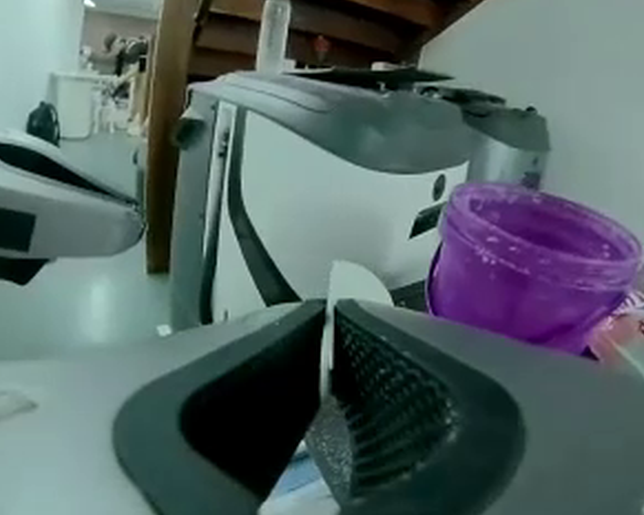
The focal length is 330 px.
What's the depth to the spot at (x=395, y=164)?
Somewhere near 19.8 in.
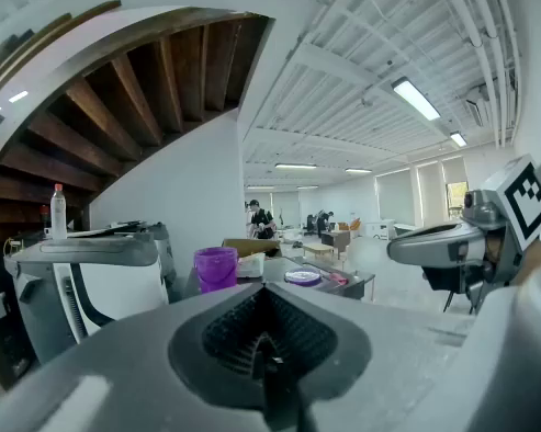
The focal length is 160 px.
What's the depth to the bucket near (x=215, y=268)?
Somewhere near 21.2 in.
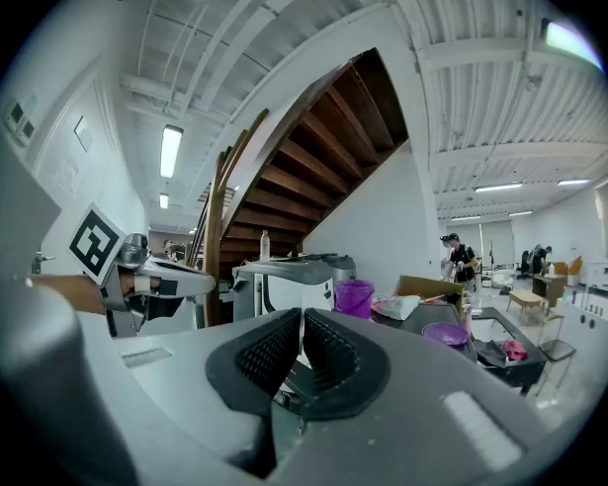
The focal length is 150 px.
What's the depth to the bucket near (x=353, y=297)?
Somewhere near 21.1 in.
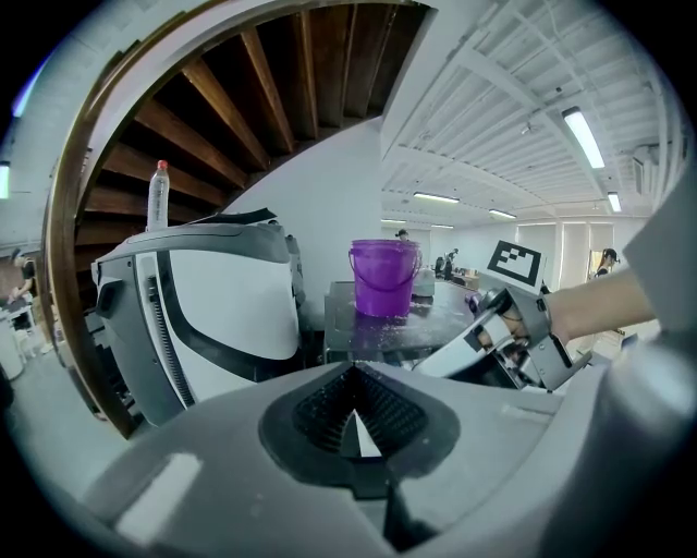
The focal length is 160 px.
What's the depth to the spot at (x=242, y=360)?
Somewhere near 13.4 in.
